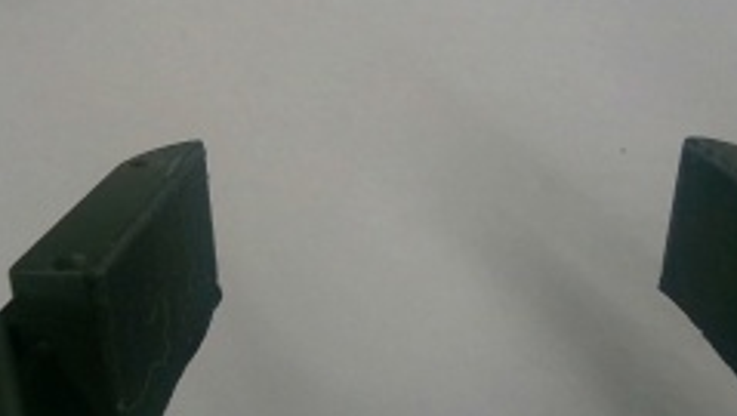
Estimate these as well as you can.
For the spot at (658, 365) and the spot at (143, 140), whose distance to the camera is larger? The spot at (143, 140)
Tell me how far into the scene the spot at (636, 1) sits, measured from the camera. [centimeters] About 16.9cm
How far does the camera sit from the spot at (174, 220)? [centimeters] About 9.0cm
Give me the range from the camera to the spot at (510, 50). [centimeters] About 17.5cm
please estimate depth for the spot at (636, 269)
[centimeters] About 14.3cm
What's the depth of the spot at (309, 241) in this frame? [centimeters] About 17.2cm
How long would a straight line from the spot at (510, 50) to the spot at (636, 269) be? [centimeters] About 6.7cm
